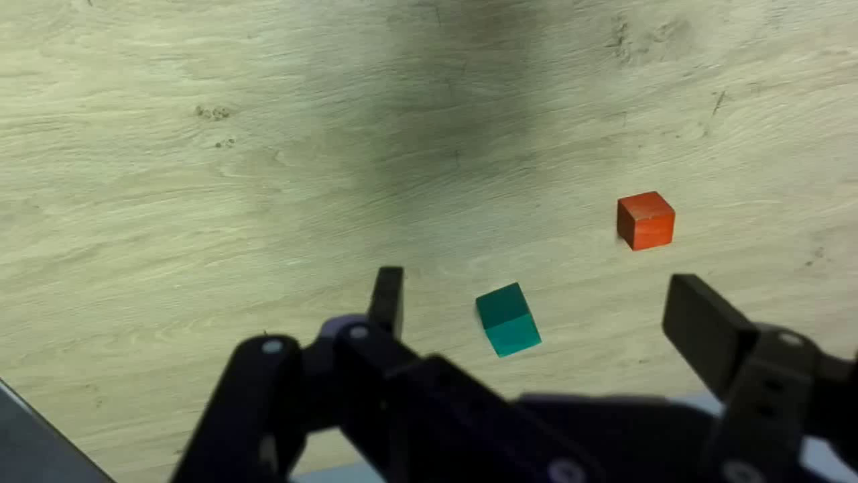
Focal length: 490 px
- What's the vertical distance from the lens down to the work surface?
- 384 mm
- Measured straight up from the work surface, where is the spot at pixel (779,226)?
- 0 mm
